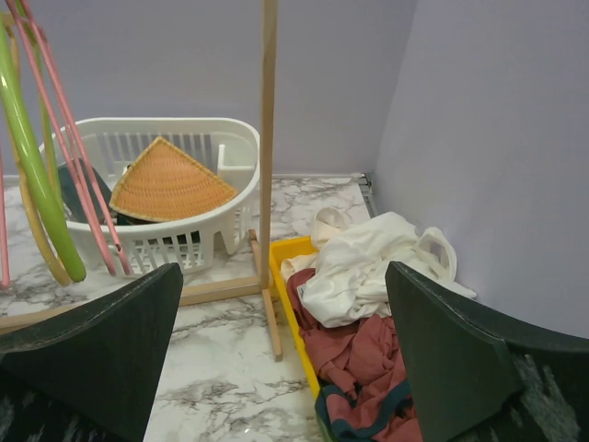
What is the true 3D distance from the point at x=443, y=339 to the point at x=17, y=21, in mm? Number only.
369

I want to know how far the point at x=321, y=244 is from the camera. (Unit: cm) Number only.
66.8

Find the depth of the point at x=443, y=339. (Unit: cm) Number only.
9.2

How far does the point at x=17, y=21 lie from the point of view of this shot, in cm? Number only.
28.0

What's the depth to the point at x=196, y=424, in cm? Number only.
49.7

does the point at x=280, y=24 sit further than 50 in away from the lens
no

